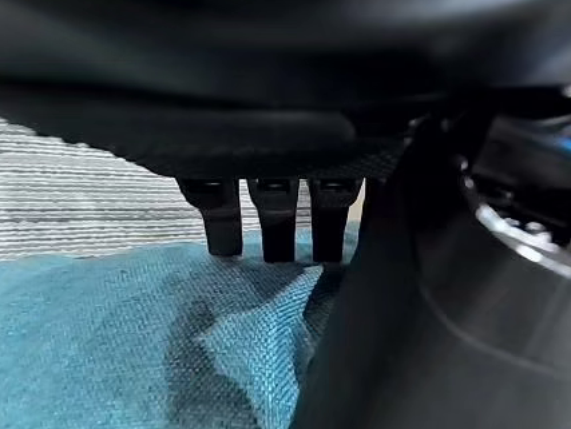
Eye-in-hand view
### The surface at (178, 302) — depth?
Along the camera's viewing axis, the surface at (178, 302) is 5.0 in out.

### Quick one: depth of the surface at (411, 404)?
Seen from the camera, the surface at (411, 404) lies at a depth of 2.4 in.

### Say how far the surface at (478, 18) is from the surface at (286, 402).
The surface at (478, 18) and the surface at (286, 402) are 3.6 in apart.

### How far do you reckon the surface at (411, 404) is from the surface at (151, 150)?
Measured in 3D, the distance from the surface at (411, 404) to the surface at (151, 150) is 2.4 in.

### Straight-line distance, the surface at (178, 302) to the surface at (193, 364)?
The segment joining the surface at (178, 302) and the surface at (193, 364) has a length of 0.8 in.

